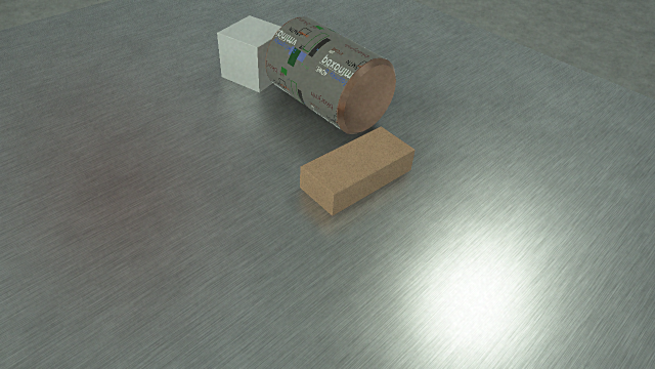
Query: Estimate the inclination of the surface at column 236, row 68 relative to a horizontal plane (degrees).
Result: 90
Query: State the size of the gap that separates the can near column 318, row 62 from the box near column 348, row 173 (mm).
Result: 21
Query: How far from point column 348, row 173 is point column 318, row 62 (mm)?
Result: 112
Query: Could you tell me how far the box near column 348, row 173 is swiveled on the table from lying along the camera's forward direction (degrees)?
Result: 47
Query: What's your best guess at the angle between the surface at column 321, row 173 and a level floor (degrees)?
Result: 0
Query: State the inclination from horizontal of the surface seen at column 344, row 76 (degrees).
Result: 42
